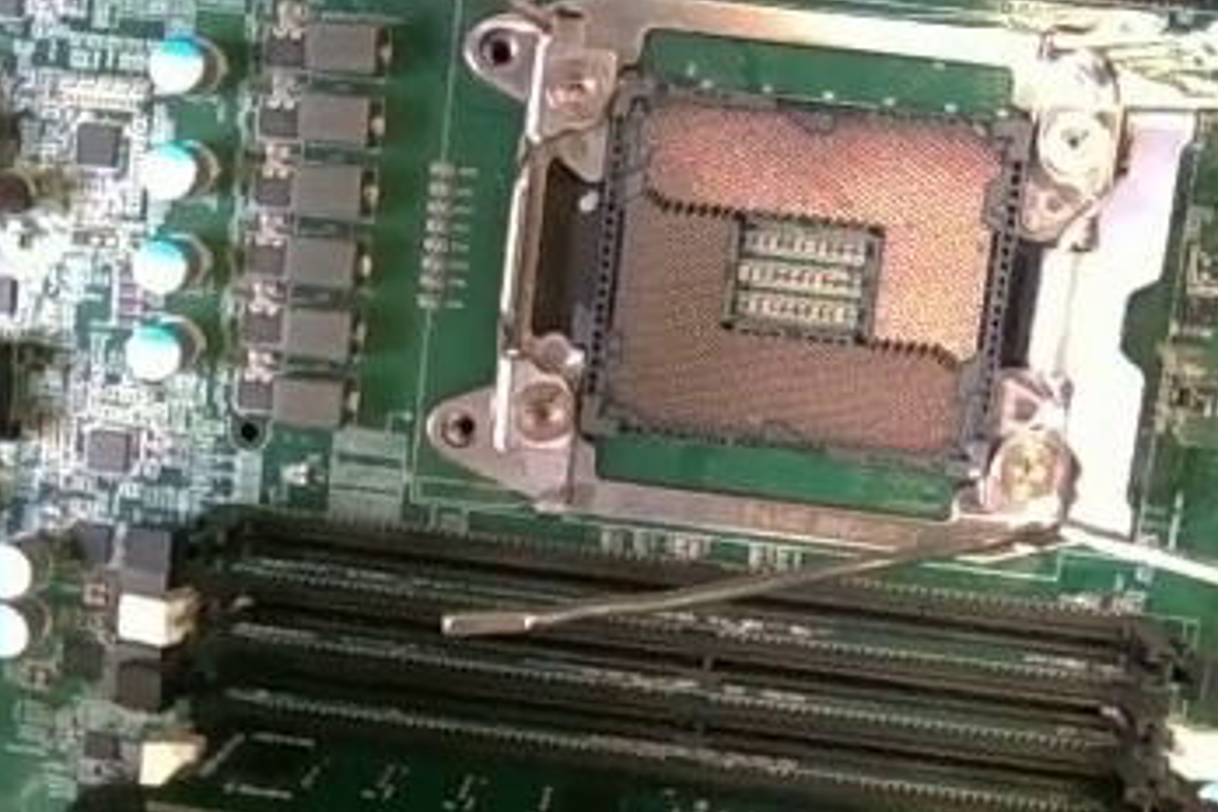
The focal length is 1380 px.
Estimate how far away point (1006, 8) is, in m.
0.20
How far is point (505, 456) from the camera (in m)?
0.21
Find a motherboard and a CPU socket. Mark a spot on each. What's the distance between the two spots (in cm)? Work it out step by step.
Motherboard: pixel (1065, 141), depth ~ 19.4 cm
CPU socket: pixel (785, 274), depth ~ 20.1 cm
Difference in the image plane ~ 4.3 cm
Depth difference = 20.1 - 19.4 = 0.7 cm
Total distance = sqrt(difference in the image plane**2 + depth difference**2) = sqrt(4.3**2 + 0.7**2) = 4.4 cm
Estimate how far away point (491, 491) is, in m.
0.21
